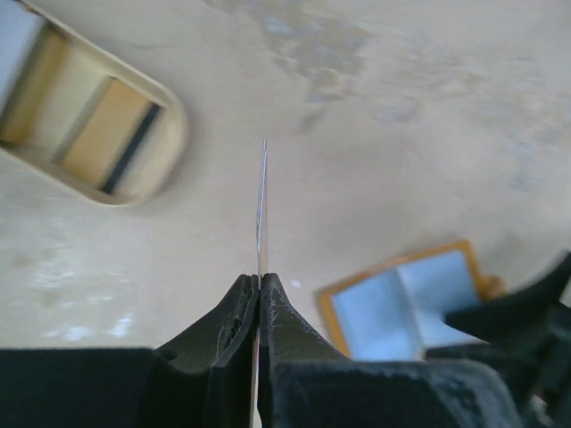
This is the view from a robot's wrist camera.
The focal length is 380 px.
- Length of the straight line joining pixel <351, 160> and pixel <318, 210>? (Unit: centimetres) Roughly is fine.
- approx 6 cm
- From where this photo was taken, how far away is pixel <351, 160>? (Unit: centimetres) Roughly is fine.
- Roughly 37 cm from the viewpoint.
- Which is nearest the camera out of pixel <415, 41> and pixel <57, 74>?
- Pretty sure it's pixel <57, 74>.
